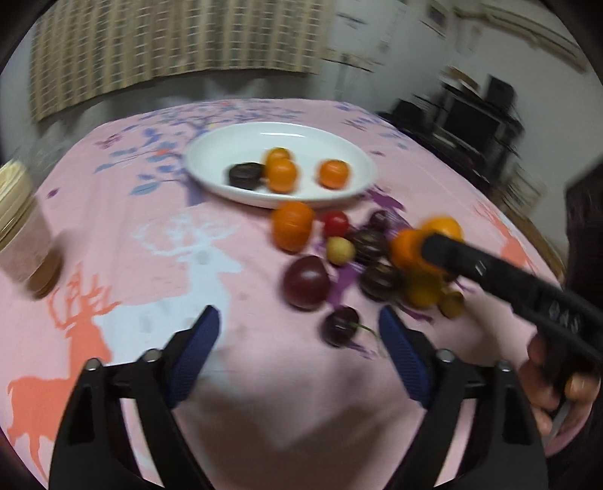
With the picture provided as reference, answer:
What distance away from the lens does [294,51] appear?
2.488 ft

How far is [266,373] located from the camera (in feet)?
0.436

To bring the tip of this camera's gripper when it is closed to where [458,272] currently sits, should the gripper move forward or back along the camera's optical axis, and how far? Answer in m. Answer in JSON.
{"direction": "back", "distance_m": 0.028}

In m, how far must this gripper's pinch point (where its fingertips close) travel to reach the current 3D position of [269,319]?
0.041

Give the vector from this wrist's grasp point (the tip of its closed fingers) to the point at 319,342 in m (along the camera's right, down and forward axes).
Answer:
(0.015, 0.032, 0.023)

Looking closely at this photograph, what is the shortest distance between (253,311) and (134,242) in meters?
0.139

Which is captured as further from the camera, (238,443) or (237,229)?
(237,229)

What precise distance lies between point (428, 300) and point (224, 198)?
0.229 m

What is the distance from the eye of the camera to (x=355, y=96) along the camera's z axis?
1.127 m

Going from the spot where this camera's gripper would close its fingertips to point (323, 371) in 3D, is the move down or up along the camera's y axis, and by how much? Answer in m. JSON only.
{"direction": "down", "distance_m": 0.047}

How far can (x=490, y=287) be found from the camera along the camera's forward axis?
86 mm

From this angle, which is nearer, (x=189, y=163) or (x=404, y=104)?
(x=189, y=163)

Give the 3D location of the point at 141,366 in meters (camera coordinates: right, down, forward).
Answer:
(-0.056, 0.042, 0.060)

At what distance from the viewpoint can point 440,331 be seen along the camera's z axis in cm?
16.8

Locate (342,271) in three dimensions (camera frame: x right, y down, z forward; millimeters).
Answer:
(40, 21, 204)

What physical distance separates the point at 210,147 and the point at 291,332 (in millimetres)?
284

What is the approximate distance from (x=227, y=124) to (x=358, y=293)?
16.34 inches

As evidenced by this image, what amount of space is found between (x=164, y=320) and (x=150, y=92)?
43.66 inches

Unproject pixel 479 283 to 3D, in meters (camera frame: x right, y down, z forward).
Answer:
(0.095, 0.018, 0.093)

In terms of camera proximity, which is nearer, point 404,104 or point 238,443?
point 238,443

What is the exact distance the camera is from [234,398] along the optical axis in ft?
0.385

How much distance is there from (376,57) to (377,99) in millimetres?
288

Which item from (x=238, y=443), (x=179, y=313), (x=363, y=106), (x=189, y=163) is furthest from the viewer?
(x=363, y=106)

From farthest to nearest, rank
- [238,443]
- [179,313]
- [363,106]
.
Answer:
1. [363,106]
2. [179,313]
3. [238,443]

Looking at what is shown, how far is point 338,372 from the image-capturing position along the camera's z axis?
0.454 ft

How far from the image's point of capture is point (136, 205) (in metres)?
0.220

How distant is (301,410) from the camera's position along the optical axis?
118mm
